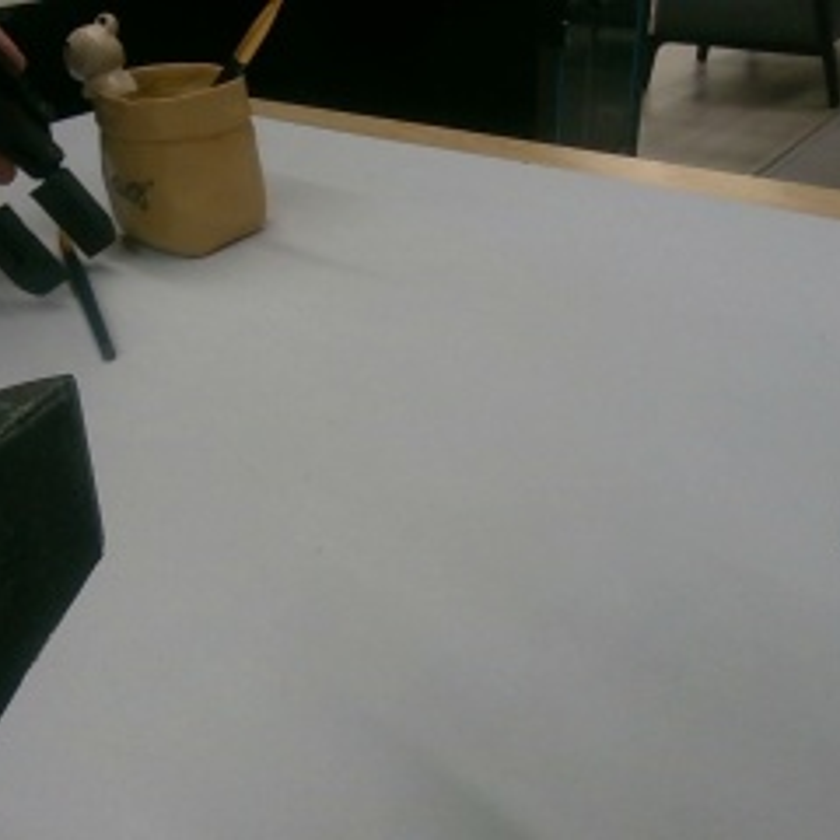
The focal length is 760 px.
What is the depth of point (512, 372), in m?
0.281
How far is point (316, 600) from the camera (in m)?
0.200
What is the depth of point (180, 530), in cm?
22.5
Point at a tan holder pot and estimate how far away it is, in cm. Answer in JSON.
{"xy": [180, 155], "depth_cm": 35.4}
